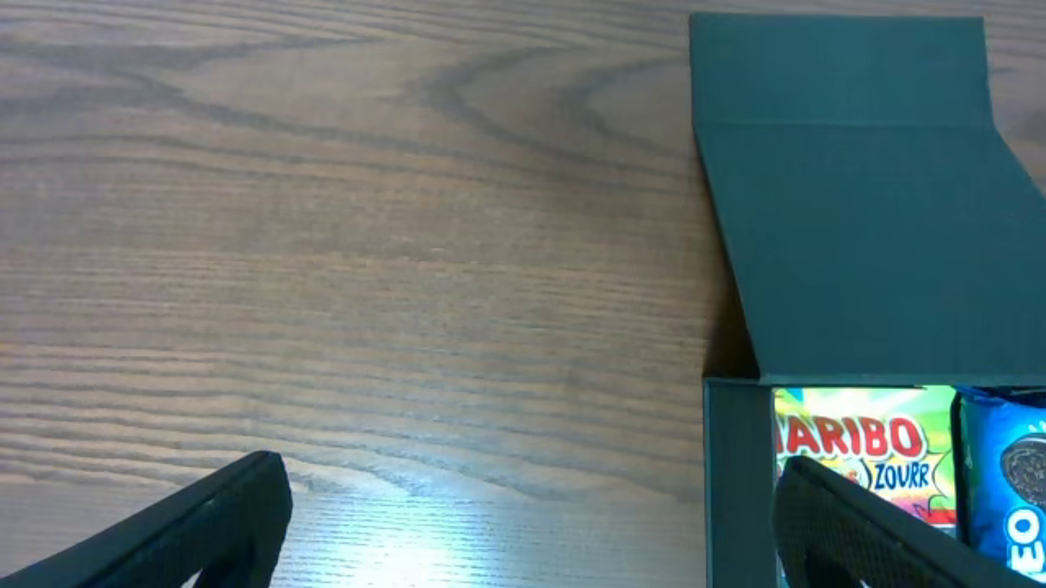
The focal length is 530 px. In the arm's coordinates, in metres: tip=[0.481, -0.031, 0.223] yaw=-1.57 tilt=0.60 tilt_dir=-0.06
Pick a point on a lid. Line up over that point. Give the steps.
Lid: pixel (880, 204)
Going straight down, the gripper lands at: (512, 404)
Offset right in the image ≈ 0.214 m
Offset up in the image ≈ 0.118 m
Image right, in the arm's axes = (cos(yaw), sin(yaw)) = (cos(-1.57), sin(-1.57)) = (0.001, -1.000)
Image up, in the arm's axes = (-sin(yaw), cos(yaw)) = (1.000, 0.001)
Move = offset right * image right + offset up * image up = 0.214 * (0.001, -1.000) + 0.118 * (1.000, 0.001) = (0.118, -0.214) m
Target = tip + move = (0.481, -0.031) + (0.118, -0.214) = (0.599, -0.245) m
Distance to move = sqrt(0.118^2 + (-0.214)^2) = 0.244 m
Lined up to begin with (within 0.02 m)? 0.244 >= 0.02, so no
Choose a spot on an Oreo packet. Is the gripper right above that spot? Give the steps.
Oreo packet: pixel (1001, 415)
Going straight down, the gripper lands at: (512, 404)
Offset right in the image ≈ 0.265 m
Offset up in the image ≈ -0.002 m
Image right, in the arm's axes = (cos(yaw), sin(yaw)) = (cos(-1.57), sin(-1.57)) = (0.001, -1.000)
Image up, in the arm's axes = (-sin(yaw), cos(yaw)) = (1.000, 0.001)
Move = offset right * image right + offset up * image up = 0.265 * (0.001, -1.000) + (-0.002) * (1.000, 0.001) = (-0.002, -0.265) m
Target = tip + move = (0.481, -0.031) + (-0.002, -0.265) = (0.479, -0.296) m
Distance to move = sqrt((-0.002)^2 + (-0.265)^2) = 0.265 m
Lined up (within 0.02 m)? 0.265 >= 0.02, so no
